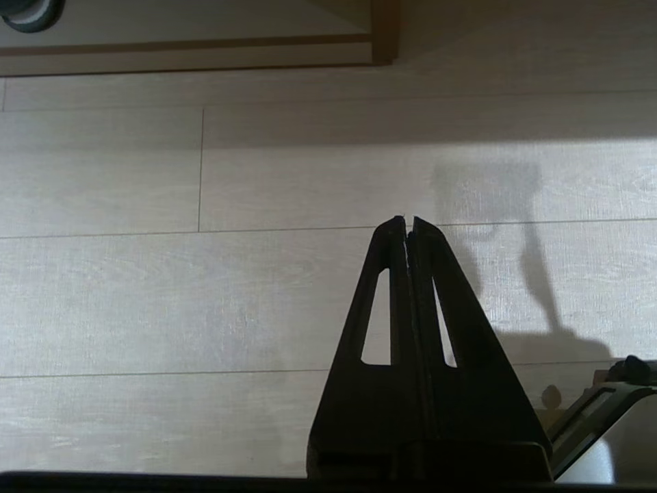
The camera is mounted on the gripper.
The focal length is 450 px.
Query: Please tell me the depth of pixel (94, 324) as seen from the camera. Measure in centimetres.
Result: 65.7 centimetres
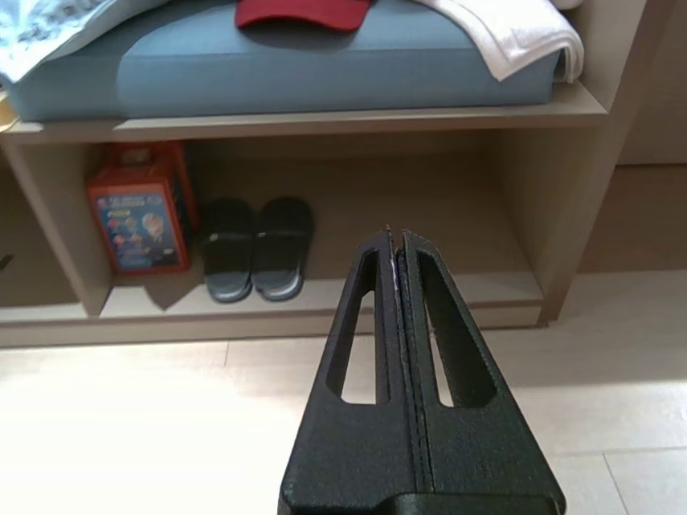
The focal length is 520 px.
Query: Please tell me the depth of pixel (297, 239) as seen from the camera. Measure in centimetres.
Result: 100.8 centimetres
